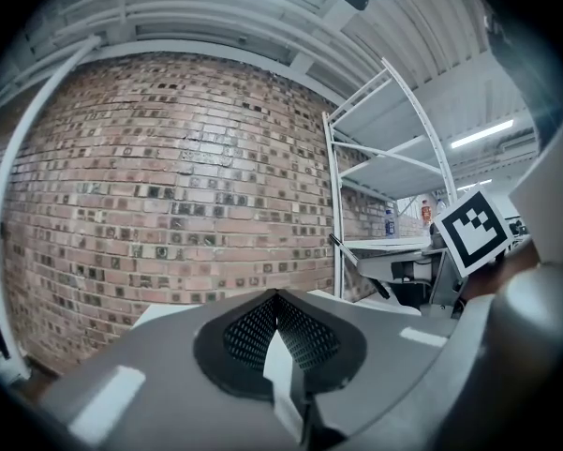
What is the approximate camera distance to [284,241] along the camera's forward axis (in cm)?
70.1

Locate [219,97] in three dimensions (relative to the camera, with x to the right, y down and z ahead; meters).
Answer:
(-0.365, -0.765, 0.619)

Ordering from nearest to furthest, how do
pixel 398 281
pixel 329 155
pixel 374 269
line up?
pixel 398 281
pixel 374 269
pixel 329 155

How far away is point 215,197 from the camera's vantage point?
1.882ft

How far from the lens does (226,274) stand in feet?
1.828

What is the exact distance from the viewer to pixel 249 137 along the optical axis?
68.1cm

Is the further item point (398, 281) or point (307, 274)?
point (307, 274)

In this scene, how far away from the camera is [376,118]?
812mm

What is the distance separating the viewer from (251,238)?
2.052ft

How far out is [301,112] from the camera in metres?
0.903

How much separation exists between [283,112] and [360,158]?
865 millimetres

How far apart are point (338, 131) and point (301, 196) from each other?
2.422ft

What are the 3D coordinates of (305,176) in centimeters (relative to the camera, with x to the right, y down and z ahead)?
(14.8, -29.5, 82.1)

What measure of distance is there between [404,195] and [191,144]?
1.851 m

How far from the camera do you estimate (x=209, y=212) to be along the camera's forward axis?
1.820ft

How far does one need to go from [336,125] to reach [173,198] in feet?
3.947

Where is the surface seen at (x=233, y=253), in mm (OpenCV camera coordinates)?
(-204, 122, 582)

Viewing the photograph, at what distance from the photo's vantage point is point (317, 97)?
1.055 metres

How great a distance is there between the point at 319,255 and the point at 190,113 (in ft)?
3.471

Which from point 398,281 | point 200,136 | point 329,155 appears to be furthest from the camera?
point 329,155

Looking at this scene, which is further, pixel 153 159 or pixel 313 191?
pixel 313 191

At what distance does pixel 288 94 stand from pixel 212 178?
3.194 ft
